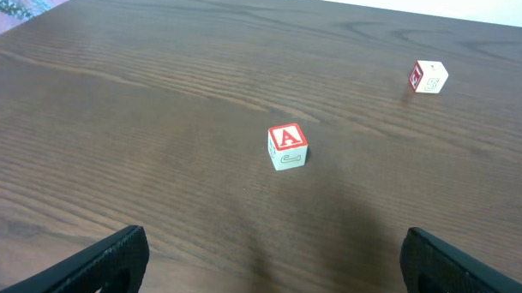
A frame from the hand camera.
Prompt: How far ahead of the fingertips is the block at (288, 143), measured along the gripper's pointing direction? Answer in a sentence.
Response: The gripper's remaining advance to be level with the block at (288, 143) is 6.2 inches.

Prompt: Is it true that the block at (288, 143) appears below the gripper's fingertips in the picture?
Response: No.

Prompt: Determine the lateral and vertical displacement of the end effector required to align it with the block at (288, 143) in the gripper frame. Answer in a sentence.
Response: To center the block at (288, 143) on the tool axis, the gripper moves 0.6 inches right and 1.5 inches down.

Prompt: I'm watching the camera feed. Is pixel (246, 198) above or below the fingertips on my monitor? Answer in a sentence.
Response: In the image, pixel (246, 198) is above the fingertips.

